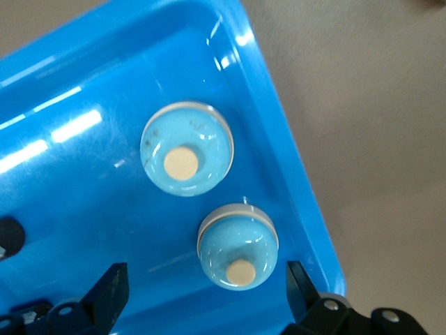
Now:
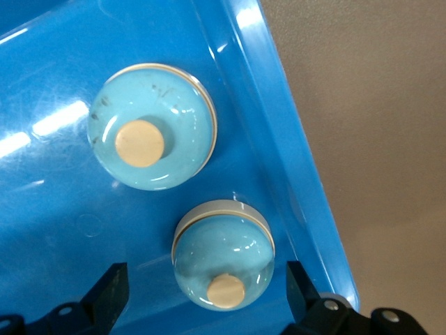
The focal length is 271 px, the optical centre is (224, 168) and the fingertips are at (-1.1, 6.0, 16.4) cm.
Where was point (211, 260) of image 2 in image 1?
[229, 250]
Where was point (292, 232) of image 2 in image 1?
[291, 229]
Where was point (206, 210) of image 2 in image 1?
[224, 211]
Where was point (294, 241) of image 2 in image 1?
[293, 235]
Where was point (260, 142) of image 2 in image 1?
[264, 154]
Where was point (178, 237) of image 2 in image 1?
[202, 233]
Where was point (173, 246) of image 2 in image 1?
[198, 240]
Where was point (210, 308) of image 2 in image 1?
[228, 288]
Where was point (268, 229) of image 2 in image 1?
[273, 226]
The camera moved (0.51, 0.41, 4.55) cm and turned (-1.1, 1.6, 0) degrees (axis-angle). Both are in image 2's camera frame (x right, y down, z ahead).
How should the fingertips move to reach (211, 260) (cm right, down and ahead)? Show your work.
Match in image 1: (229, 250)
Lens distortion: small
With the camera's turn undone = (229, 250) rotated by (1.1, -1.6, 0) degrees = (221, 244)
Parallax in y = 244 − 260 = -16 px
Pixels from centre = 244 − 168 = 76 px
Depth = (focal length × move down − pixels from centre × move ahead) ÷ parallax = (271 × 0.41 − 76 × 4.55) ÷ (-16) = (111.11 − 345.8) ÷ (-16) = -234.69 ÷ (-16) = 14.7 cm
Right of the camera = (x − centre x) × depth ÷ focal length = (211 − 224) × 14.7 ÷ 271 = -0.7 cm
Down from the camera = (y − centre y) × depth ÷ focal length = (260 − 168) × 14.7 ÷ 271 = 5.0 cm
From the fingertips = (right, down, depth) − fingertips = (-0.7, 5.0, 14.7) − (-1.1, 6.0, 16.4) = (0.4, -1.0, -1.7) cm
Would closing now pinch that exact spot? maybe
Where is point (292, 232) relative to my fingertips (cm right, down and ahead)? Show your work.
Match in image 1: (291, 229)
Lens distortion: small
With the camera's turn undone = (291, 229) rotated by (1.1, -1.6, 0) degrees = (283, 223)
Parallax in x = 283 − 292 = -9 px, too small to triangulate
Estimated depth ≈ 16.7 cm
Right of the camera = (x − centre x) × depth ÷ focal length = (292 − 224) × 16.7 ÷ 271 = 4.2 cm
Down from the camera = (y − centre y) × depth ÷ focal length = (232 − 168) × 16.7 ÷ 271 = 3.9 cm
From the fingertips = (right, down, depth) − fingertips = (4.2, 3.9, 16.7) − (-1.1, 6.0, 16.4) = (5.3, -2.1, 0.3) cm
Would closing now pinch that exact spot? no
